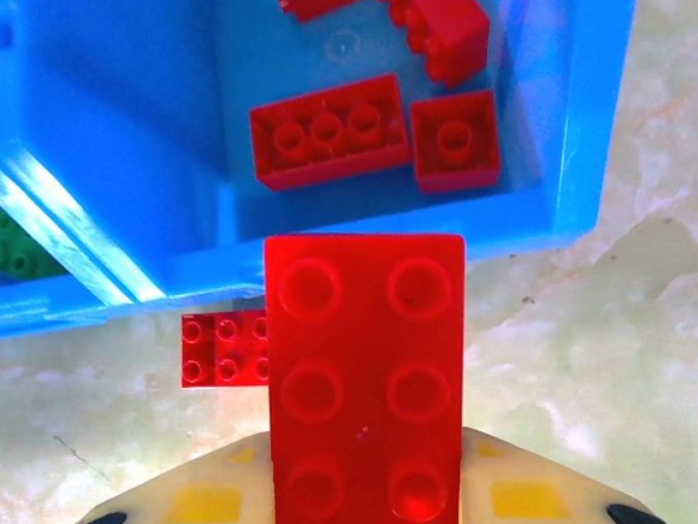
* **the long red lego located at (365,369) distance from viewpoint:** 7 centimeters
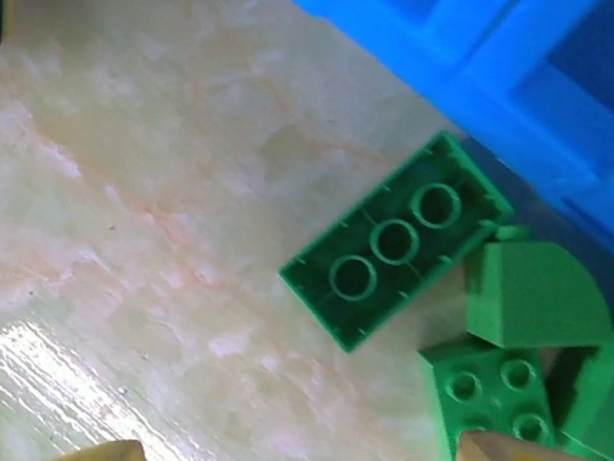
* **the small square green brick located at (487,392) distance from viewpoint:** 16 centimeters
